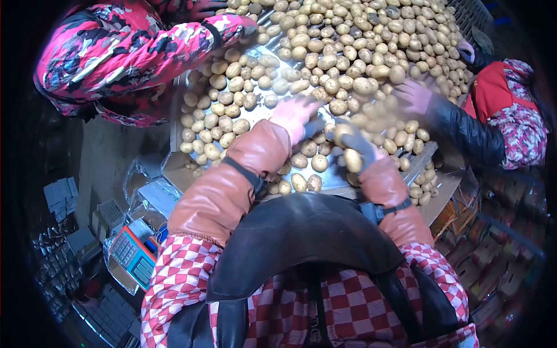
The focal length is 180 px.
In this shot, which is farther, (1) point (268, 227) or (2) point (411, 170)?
(2) point (411, 170)

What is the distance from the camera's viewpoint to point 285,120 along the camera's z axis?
38.0 cm

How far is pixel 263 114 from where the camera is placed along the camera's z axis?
51.9cm

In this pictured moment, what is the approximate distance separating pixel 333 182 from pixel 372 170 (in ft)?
0.686

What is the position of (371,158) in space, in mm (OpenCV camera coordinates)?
(181, -35, 367)

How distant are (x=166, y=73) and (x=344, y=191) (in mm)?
559

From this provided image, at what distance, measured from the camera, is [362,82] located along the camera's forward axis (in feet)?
1.372

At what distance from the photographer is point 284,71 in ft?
1.488

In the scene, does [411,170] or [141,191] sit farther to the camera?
[141,191]

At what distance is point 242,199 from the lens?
298 mm

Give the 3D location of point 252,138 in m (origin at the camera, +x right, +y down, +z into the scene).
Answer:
(-0.073, -0.069, 0.332)

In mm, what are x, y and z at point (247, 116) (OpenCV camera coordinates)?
(-133, -179, 520)

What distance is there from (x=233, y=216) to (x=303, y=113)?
0.849 ft

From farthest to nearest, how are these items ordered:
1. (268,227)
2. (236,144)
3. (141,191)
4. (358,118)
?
(141,191), (358,118), (236,144), (268,227)

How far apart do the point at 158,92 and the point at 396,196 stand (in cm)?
70.2

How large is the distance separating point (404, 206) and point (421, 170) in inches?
10.83

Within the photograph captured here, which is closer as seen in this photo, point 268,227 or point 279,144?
point 268,227

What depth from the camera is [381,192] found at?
0.348 m

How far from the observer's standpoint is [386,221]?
1.102 ft

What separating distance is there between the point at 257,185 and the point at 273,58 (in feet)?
1.232

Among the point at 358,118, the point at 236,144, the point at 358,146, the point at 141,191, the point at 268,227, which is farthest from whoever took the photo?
the point at 141,191

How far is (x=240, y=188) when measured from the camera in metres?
0.295

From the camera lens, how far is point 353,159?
384 mm
